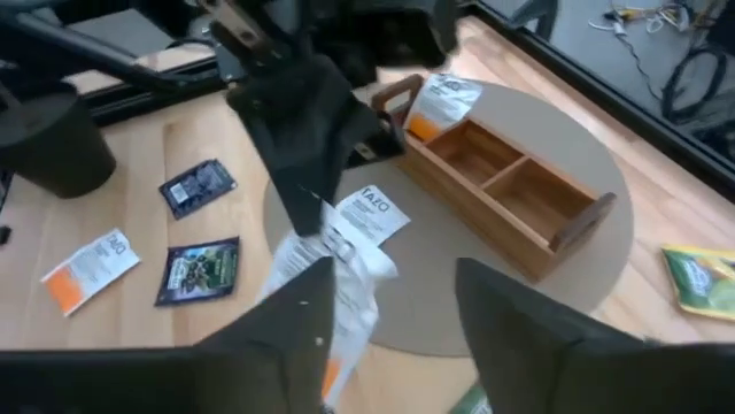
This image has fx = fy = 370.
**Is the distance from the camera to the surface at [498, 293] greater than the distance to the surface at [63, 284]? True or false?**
false

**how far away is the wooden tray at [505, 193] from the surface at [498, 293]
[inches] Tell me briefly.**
12.1 in or so.

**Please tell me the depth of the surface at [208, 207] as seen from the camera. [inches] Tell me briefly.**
That's 16.4 in.

